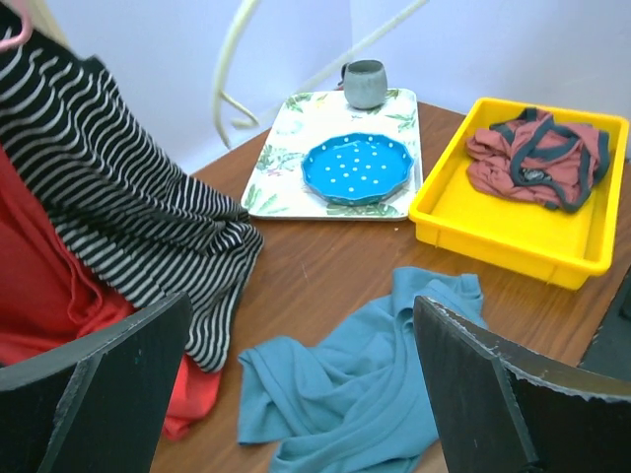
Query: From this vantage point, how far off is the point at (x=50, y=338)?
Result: 36.6 centimeters.
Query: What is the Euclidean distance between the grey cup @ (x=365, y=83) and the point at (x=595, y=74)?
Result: 41.4 centimeters.
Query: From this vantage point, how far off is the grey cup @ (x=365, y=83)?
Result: 81.0 centimeters.
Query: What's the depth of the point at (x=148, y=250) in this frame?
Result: 42.2 centimeters.
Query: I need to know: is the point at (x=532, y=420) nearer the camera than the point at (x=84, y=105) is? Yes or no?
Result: Yes.
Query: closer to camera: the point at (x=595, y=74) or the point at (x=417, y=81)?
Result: The point at (x=595, y=74).
